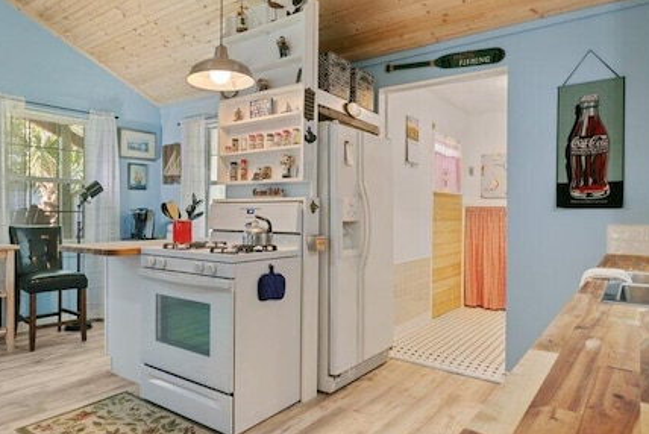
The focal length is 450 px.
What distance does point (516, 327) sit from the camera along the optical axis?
3241 mm

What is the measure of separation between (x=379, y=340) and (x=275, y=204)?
133 cm

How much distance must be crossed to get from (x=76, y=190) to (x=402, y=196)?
337cm

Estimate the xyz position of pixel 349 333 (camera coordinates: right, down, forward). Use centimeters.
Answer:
(15, 77, 303)

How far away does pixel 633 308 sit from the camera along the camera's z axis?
1.37 meters

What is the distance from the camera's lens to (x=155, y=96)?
5067 mm

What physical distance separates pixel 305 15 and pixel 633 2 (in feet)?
6.39

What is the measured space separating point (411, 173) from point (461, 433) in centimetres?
415

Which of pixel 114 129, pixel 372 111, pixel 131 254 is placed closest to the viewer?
pixel 131 254

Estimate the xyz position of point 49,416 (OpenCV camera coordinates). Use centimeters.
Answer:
(-155, 112, 240)

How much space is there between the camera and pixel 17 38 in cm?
397

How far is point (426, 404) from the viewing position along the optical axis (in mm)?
2806

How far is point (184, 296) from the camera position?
2.37 meters

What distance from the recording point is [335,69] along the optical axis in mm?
3233

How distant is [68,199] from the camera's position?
4.49 meters

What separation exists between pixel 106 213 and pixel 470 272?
4279 mm

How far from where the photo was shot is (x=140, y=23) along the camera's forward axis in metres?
3.89

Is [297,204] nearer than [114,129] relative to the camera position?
Yes

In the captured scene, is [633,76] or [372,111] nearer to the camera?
[633,76]

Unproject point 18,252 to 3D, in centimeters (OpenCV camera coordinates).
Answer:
(-267, 31, 369)

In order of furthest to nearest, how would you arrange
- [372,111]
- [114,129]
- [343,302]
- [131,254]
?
1. [114,129]
2. [372,111]
3. [343,302]
4. [131,254]

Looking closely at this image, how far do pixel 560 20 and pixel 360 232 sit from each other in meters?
1.88

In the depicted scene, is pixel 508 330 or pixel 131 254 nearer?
pixel 131 254
